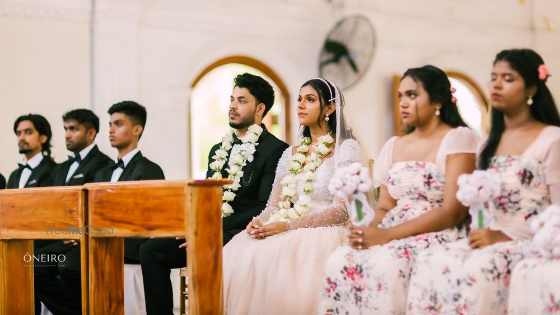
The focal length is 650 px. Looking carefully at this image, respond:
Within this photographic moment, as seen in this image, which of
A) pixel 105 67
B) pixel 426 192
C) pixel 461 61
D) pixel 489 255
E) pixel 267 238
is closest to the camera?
pixel 489 255

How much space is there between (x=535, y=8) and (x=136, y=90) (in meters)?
6.30

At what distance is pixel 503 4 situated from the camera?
9641mm

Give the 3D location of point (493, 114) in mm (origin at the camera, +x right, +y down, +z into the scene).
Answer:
(902, -180, 2748)

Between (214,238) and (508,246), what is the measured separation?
1.19 metres

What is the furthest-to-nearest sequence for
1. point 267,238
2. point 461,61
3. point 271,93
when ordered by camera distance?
point 461,61 > point 271,93 > point 267,238

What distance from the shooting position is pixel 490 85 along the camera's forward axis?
2631 mm

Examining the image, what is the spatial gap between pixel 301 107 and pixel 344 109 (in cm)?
26

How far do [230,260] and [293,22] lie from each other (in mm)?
5263

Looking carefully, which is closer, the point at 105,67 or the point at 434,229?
the point at 434,229

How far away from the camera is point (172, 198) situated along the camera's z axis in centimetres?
282

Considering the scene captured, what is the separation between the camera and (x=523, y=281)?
2.23m

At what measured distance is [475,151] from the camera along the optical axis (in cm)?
282

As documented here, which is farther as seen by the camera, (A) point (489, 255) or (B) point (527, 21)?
(B) point (527, 21)

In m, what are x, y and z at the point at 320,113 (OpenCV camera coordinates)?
(0.23, -0.25, 3.74)

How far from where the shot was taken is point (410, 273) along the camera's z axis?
2.59 metres

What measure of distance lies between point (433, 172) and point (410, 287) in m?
0.59

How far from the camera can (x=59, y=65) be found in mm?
6918

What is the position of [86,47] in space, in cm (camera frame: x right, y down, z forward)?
(-209, -119, 702)

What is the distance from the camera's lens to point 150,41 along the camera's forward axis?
289 inches

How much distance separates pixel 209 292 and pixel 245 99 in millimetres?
1655

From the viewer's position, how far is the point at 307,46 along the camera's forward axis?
832 centimetres

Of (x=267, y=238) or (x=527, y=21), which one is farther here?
(x=527, y=21)
